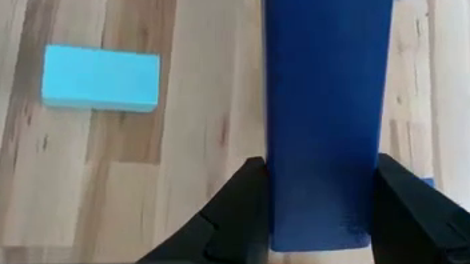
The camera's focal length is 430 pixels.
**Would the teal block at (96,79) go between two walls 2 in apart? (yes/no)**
yes

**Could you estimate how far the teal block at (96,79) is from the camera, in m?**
0.24 m

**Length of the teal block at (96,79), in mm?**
61 mm

